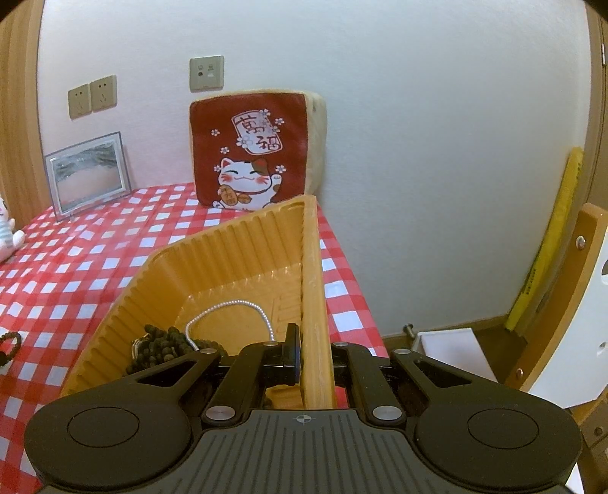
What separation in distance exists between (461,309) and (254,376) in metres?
1.33

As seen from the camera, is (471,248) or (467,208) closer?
(467,208)

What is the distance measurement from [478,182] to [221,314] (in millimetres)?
941

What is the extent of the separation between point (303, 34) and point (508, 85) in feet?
2.28

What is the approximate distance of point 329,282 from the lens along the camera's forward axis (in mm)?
346

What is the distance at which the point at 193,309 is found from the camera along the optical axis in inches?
10.66

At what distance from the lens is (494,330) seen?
128.6cm

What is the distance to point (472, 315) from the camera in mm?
1208

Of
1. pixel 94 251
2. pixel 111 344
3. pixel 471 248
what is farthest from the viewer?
pixel 471 248

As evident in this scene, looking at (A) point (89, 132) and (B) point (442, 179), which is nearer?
(A) point (89, 132)

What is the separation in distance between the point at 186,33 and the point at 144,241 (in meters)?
0.52

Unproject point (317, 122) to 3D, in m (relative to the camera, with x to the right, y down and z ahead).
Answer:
(0.025, -0.250, 0.463)

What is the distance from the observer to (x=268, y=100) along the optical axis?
0.41 m

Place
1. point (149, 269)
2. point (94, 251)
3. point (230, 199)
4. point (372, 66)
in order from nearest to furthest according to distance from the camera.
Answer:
point (149, 269)
point (94, 251)
point (230, 199)
point (372, 66)

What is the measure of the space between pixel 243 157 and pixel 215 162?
59 millimetres

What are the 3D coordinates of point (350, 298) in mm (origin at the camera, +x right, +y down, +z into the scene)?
(54, 42, 321)

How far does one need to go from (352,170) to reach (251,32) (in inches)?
18.24

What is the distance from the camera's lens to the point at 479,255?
1000 millimetres

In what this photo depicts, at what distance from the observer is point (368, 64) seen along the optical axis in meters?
0.58

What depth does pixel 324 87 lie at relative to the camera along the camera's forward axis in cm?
60.9

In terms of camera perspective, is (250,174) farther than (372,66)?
No

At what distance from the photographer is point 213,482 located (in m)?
0.04

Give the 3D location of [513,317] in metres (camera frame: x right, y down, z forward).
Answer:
(1.170, 0.309, 1.243)
